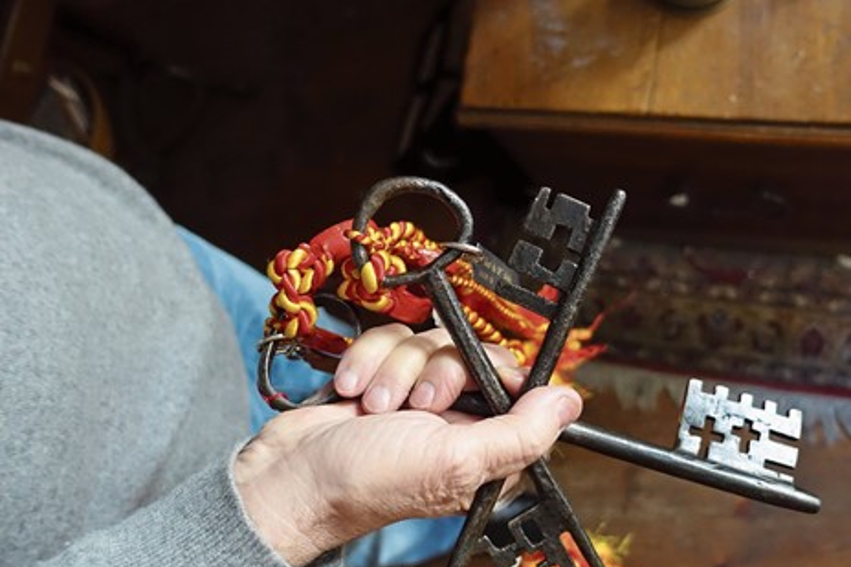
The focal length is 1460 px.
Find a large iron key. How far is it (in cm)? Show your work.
Position in the image: (701, 457)
Edge pixels: (455, 406), (796, 457)
Apparent size = √((796 - 455)² + (457 - 406)²) = 345 px
Real size ≈ 14.8 cm
Distance = focal length · real size / apparent size = 1460 · 14.8 / 345 = 62.6 cm
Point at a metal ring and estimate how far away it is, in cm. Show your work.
Position in the image: (402, 189)
Edge pixels: (351, 241), (461, 199)
Apparent size = √((461 - 351)² + (241 - 199)²) = 118 px
Real size ≈ 4.8 cm
Distance = focal length · real size / apparent size = 1460 · 4.8 / 118 = 59.4 cm
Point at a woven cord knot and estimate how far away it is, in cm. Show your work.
Position in the image: (296, 290)
Edge pixels: (285, 336), (307, 244)
Apparent size = √((307 - 285)² + (336 - 244)²) = 95 px
Real size ≈ 4.0 cm
Distance = focal length · real size / apparent size = 1460 · 4.0 / 95 = 61.5 cm
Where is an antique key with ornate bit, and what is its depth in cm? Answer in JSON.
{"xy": [549, 514], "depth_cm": 62.7}
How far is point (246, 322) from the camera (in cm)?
90.1
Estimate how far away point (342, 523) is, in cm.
63.4
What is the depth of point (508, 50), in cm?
91.0
